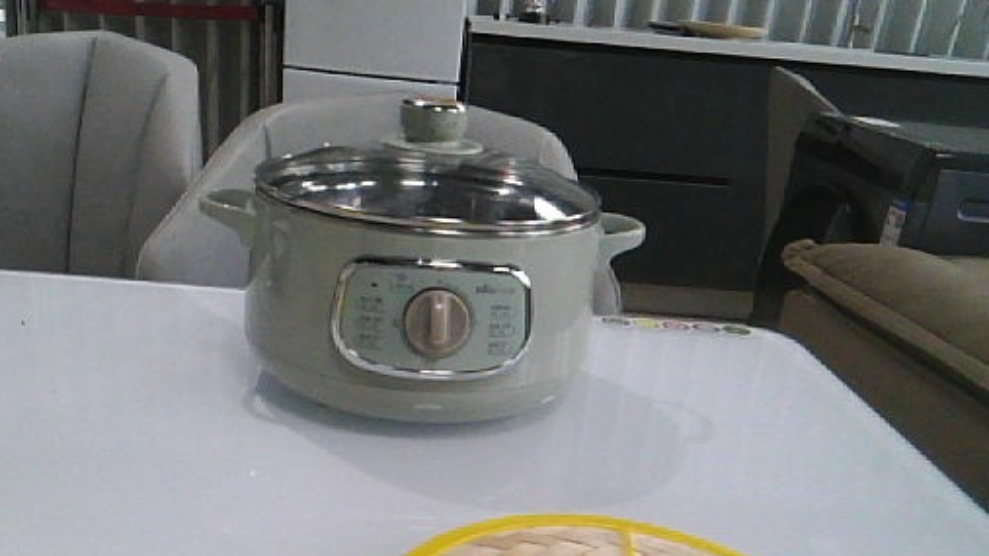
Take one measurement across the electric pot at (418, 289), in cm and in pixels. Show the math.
Real size: about 18.1 cm
Opposite edges: (420, 150), (427, 419)
Apparent size = sqrt((427 - 420)^2 + (419 - 150)^2) = 269 px
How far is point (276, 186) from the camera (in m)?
0.62
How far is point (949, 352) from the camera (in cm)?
126.6
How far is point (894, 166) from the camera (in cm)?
180.8
